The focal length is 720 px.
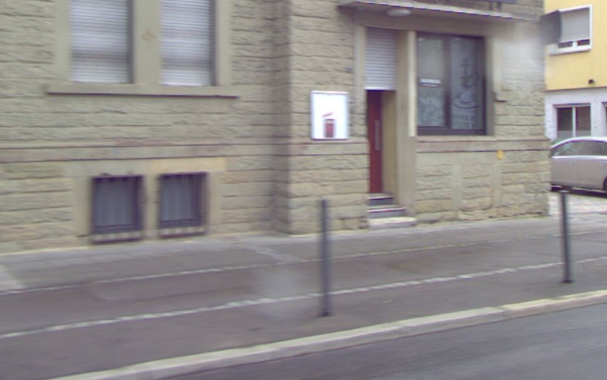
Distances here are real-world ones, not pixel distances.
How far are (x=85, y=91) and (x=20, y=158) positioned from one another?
3.93 feet

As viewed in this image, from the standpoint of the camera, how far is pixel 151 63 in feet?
33.3

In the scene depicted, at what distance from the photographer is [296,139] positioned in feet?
35.8

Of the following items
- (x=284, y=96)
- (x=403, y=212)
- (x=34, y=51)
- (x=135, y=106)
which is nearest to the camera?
(x=34, y=51)

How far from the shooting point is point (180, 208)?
418 inches

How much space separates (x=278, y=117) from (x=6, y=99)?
392 cm

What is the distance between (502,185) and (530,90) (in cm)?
187

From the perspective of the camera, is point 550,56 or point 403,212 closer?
point 403,212

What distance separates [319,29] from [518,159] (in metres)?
4.86

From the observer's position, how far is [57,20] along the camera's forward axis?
939cm

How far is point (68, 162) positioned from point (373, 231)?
4555 mm

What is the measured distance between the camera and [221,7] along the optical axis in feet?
35.1

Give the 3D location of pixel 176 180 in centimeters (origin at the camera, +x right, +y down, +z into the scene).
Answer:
(-186, -14, 1067)

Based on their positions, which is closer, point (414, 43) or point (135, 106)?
point (135, 106)

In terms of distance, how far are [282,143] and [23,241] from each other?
12.6 ft

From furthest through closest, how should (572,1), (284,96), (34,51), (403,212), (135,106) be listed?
(572,1), (403,212), (284,96), (135,106), (34,51)

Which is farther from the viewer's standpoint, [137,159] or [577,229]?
[577,229]

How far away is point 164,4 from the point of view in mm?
10408

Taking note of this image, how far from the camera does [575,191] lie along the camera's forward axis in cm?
1783

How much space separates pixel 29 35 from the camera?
9261 millimetres

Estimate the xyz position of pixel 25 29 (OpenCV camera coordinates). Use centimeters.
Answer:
(-362, -199, 925)

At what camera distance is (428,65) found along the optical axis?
495 inches

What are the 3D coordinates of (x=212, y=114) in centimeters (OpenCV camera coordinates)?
(-136, -108, 1074)
